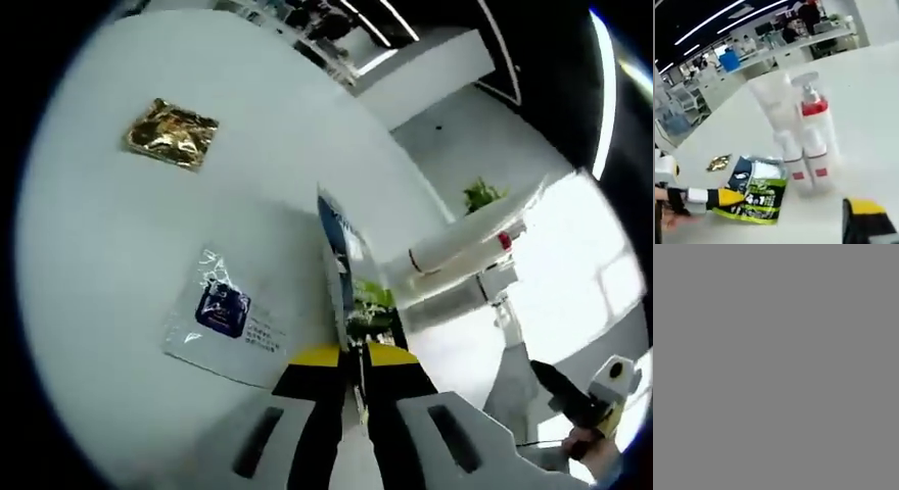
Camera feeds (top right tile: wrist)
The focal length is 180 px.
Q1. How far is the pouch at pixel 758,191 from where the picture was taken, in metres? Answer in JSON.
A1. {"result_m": 0.301}

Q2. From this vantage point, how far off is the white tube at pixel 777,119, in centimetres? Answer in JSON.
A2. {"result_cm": 26.2}

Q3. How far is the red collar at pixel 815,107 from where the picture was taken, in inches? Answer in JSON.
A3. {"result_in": 9.2}

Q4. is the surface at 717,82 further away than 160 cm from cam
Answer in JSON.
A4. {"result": true}

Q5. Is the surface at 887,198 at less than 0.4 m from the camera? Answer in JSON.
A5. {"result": true}

